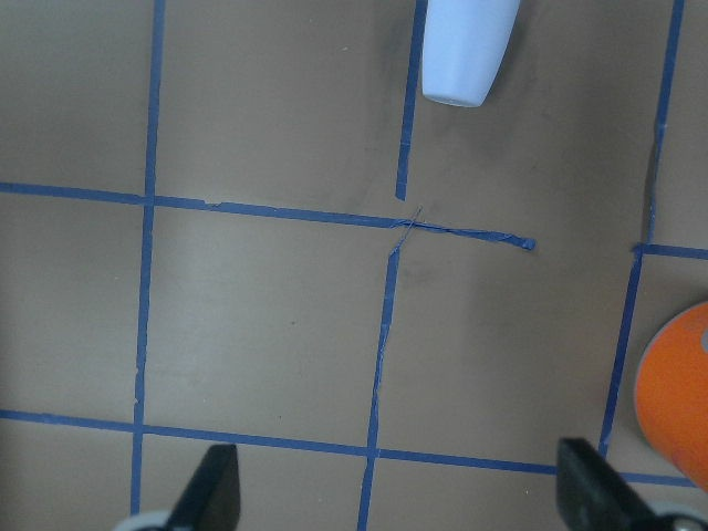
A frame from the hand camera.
Q1. What depth would a depth sensor at the camera report for the surface at (163, 49)?
A1. Approx. 48.1 cm.

Q2. Give an estimate of the distance between the surface at (199, 303) and the surface at (22, 393).
A2. Approx. 21.4 cm.

Q3. how far apart the surface at (163, 49) and the surface at (436, 236)
A3. Approx. 31.3 cm.

Q4. Where along the depth axis is the surface at (186, 301), counting from the camera?
A4. Approx. 51.4 cm.

Q5. From the camera, how far is the surface at (235, 259)?
A5. Approx. 50.7 cm.

Q6. How far apart, point to point, are the surface at (152, 511) and the surface at (186, 301)?
A6. Approx. 23.5 cm.

